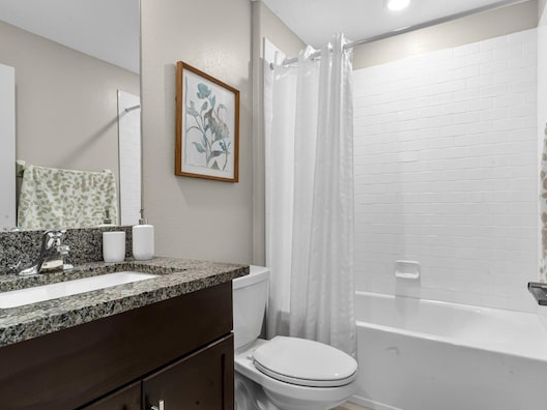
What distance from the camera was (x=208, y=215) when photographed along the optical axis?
1918 millimetres

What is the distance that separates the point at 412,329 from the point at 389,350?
68cm

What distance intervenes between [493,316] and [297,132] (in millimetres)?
1702

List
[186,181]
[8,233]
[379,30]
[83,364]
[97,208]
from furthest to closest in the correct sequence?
[379,30] > [186,181] > [97,208] > [8,233] > [83,364]

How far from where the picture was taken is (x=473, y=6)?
7.24 ft

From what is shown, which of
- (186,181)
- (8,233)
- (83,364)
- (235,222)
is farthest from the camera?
(235,222)

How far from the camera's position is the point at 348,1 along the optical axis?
2.17 m

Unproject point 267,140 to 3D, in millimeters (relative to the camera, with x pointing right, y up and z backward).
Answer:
(-34, 420, -2244)

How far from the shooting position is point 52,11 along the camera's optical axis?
1.19m

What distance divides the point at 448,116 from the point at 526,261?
1.09 m

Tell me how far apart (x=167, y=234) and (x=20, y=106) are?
76cm

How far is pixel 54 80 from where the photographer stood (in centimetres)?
117

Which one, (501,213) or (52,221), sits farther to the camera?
(501,213)

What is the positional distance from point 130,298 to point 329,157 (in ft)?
4.56

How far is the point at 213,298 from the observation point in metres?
1.03

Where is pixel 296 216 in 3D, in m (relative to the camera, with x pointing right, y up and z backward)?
(0.14, -0.07, -2.05)

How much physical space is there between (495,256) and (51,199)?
2.47 metres

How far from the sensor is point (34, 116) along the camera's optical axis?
112 cm

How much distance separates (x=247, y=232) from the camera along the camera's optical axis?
87.6 inches

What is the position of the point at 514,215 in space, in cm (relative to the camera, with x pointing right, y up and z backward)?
(157, -7, -217)

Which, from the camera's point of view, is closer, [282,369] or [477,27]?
[282,369]

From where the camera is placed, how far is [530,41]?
2.12 meters
